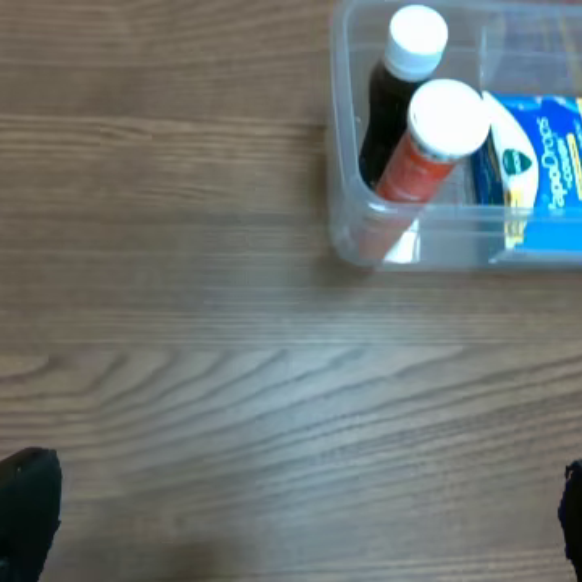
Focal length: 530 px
Input: Estimate the sideways and vertical offset of the container at column 527, row 49 from the gripper's line of sight. Answer in inches.
Output: 5.2 right and 2.6 up
